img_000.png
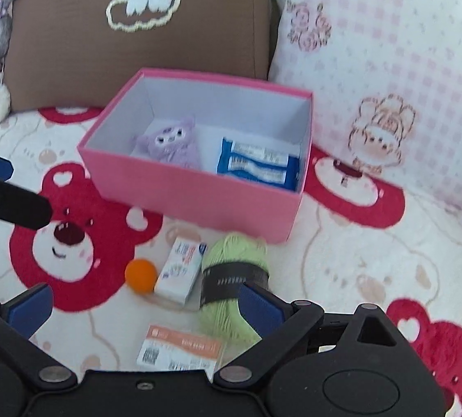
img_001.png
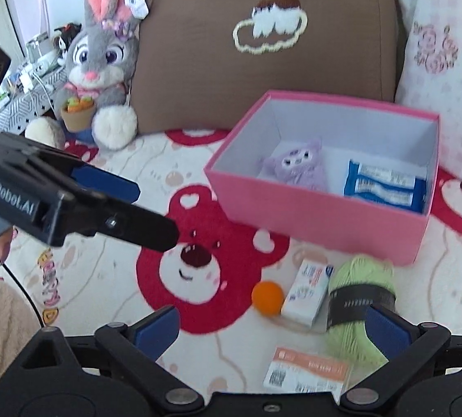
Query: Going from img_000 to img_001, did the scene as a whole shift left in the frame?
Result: no
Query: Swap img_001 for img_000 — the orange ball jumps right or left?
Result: left
